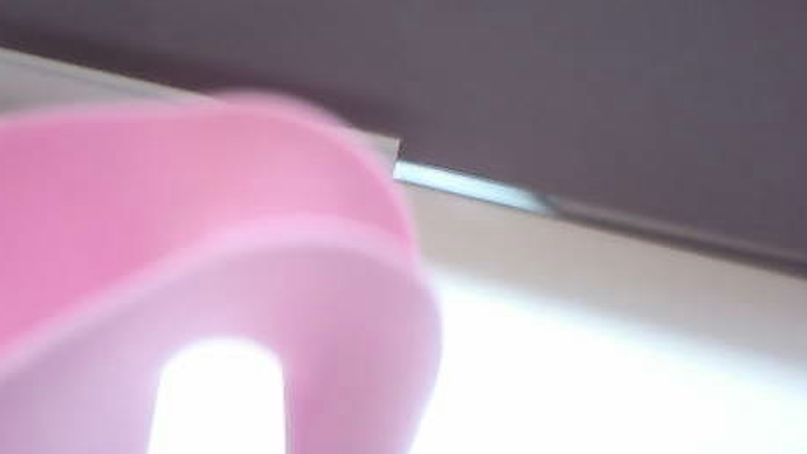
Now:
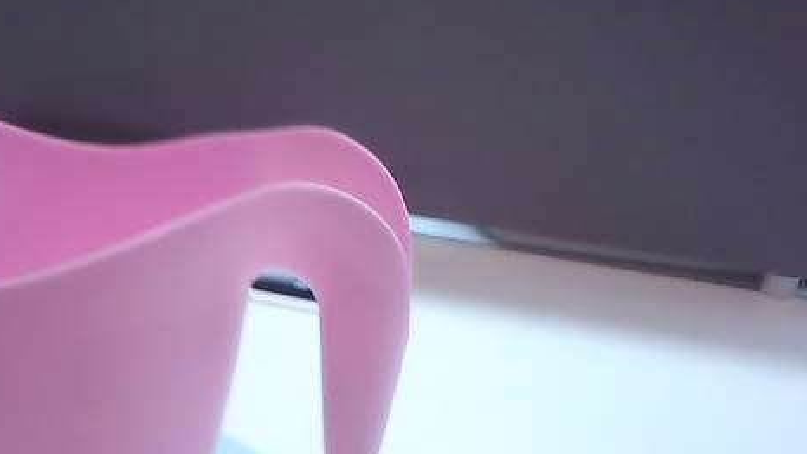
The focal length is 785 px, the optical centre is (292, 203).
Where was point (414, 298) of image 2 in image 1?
[447, 284]
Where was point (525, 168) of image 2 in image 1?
[602, 128]
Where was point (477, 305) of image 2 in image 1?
[524, 298]
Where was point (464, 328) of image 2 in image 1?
[507, 330]
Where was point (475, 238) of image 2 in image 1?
[529, 205]
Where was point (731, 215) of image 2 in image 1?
out of view
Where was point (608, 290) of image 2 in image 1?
[692, 286]
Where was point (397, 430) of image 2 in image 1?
out of view
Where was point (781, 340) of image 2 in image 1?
out of view
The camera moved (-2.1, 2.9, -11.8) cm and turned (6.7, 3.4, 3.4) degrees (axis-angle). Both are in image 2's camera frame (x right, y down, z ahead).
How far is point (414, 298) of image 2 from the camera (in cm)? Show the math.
In image 1: (447, 284)
Lens distortion: small
With the camera's turn undone = (447, 284) rotated by (-6.7, -3.4, -3.4) degrees = (409, 369)
Shift in y = 369 - 298 = 71 px
Pixels from centre = 369 - 203 = 166 px
Depth = (focal length * move down - pixels from centre * move ahead) / shift = (785 * 2.9 - 166 * (-11.8)) / 71 = (2276.5 - (-1958.8)) / 71 = 4235.3 / 71 = 59.7 cm
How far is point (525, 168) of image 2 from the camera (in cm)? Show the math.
In image 1: (602, 128)
Lens distortion: small
With the camera's turn undone = (602, 128) rotated by (-6.7, -3.4, -3.4) degrees = (546, 204)
Shift in y = 204 - 168 = 36 px
Pixels from centre = 204 - 203 = 1 px
Depth = (focal length * move down - pixels from centre * move ahead) / shift = (785 * 2.9 - 1 * (-11.8)) / 36 = (2276.5 - (-11.8)) / 36 = 2288.3 / 36 = 63.6 cm
